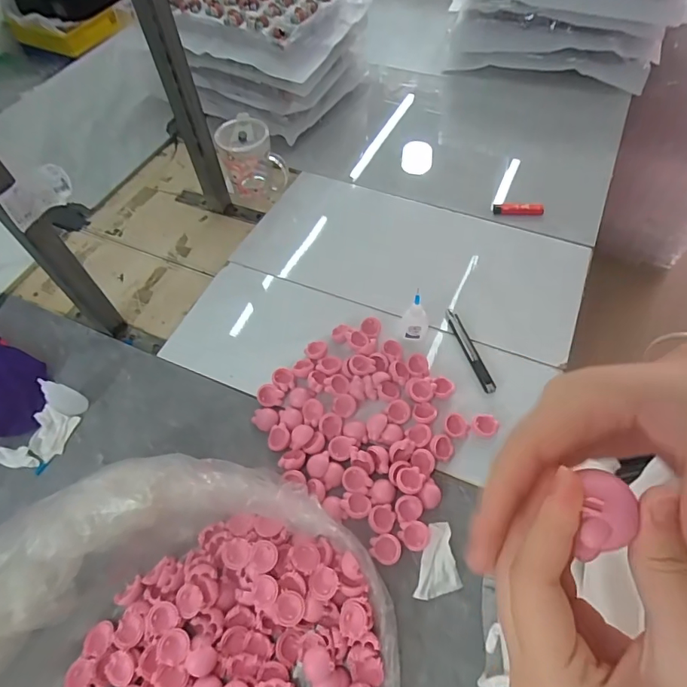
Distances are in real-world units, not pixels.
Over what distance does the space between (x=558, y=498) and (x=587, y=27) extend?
40.82 inches

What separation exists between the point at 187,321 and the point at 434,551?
45.2 cm

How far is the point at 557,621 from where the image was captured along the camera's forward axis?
0.501 ft

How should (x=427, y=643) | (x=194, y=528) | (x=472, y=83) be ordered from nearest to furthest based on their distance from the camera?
(x=427, y=643) < (x=194, y=528) < (x=472, y=83)

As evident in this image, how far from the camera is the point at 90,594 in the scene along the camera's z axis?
0.47 m

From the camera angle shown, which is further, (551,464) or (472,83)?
(472,83)

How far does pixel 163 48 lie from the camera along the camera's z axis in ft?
1.84

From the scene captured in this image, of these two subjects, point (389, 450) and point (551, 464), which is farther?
point (389, 450)

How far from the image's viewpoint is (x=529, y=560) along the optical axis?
0.541 ft

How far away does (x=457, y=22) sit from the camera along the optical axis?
3.206ft

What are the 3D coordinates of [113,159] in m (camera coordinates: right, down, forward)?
(-0.426, -0.341, 0.852)

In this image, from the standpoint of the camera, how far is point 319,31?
0.78 meters

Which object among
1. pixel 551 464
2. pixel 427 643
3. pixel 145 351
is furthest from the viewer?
pixel 145 351

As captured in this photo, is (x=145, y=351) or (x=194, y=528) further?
(x=145, y=351)

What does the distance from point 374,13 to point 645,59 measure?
63.2 cm

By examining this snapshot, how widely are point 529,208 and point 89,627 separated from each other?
80.9 centimetres

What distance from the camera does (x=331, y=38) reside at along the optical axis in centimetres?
80.1

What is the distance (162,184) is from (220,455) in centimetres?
54.5

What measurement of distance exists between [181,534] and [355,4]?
3.067ft

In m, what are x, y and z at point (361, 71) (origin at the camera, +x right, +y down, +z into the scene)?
(0.038, -0.558, 0.947)

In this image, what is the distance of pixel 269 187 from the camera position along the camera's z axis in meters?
0.81

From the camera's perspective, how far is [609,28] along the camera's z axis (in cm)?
86.6

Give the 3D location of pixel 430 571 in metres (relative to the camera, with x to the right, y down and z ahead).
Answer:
(0.091, 0.237, 0.479)
